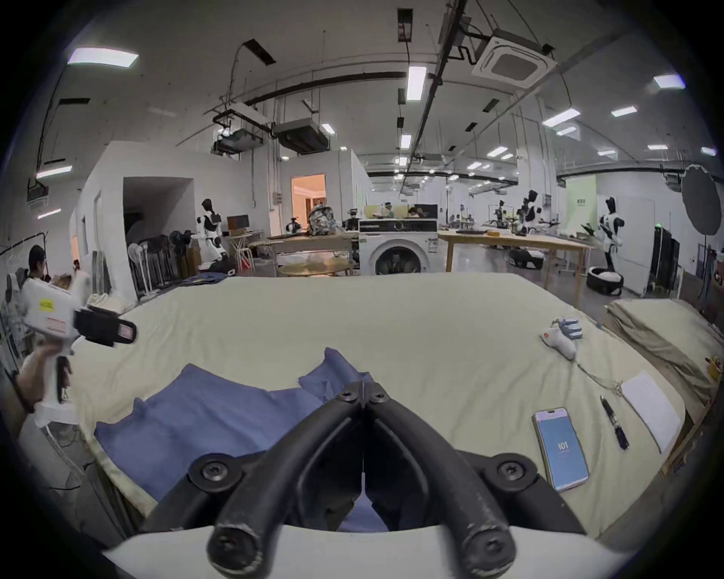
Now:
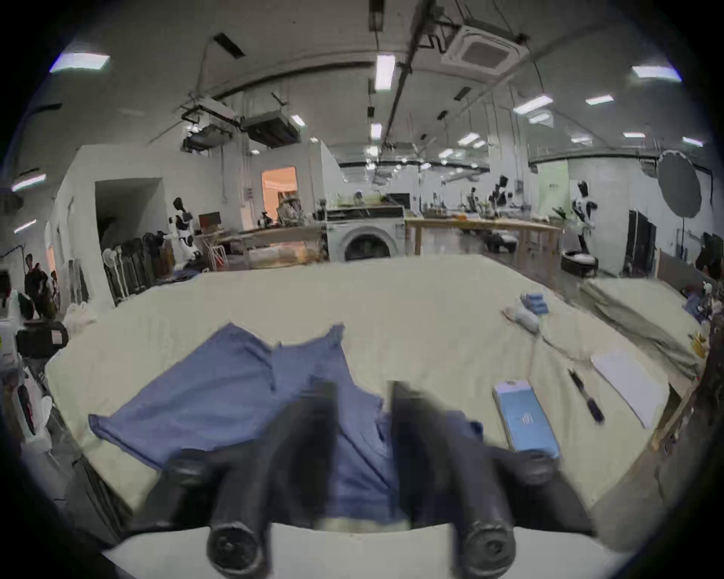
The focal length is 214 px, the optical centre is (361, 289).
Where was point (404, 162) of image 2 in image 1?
[432, 173]
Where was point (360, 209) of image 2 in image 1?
[393, 221]
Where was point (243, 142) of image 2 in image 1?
[273, 148]
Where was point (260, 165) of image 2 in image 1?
[290, 171]
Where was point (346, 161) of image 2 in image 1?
[375, 170]
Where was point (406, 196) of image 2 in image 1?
[434, 207]
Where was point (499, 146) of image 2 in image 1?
[527, 159]
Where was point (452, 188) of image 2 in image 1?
[479, 201]
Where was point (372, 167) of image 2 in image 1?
[400, 177]
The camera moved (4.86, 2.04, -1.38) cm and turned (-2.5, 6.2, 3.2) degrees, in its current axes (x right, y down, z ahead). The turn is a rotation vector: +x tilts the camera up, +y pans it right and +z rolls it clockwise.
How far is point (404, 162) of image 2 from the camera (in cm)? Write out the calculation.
In image 1: (432, 173)
Lens distortion: too large to triangulate
Depth by eye ≈ 721.9 cm
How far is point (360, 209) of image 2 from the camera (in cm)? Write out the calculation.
In image 1: (393, 221)
Lens distortion: small
Corrected for the turn = (393, 221) rotated by (2.5, -6.2, -3.2) degrees = (366, 210)
Disparity in x = 366 - 360 = 6 px, too small to triangulate
Depth by eye ≈ 150.4 cm
